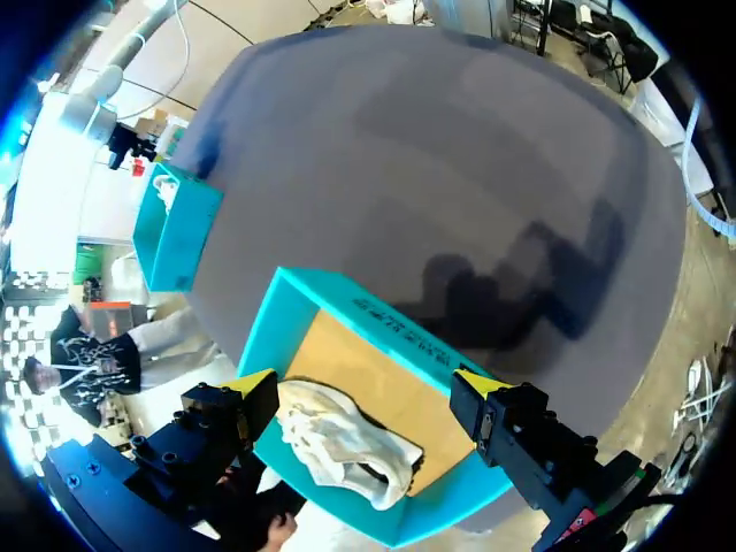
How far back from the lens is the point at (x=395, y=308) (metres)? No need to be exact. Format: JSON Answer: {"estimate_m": 0.36}
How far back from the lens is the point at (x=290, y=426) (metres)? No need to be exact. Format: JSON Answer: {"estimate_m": 0.32}
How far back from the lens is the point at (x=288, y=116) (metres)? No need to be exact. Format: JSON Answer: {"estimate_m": 0.46}
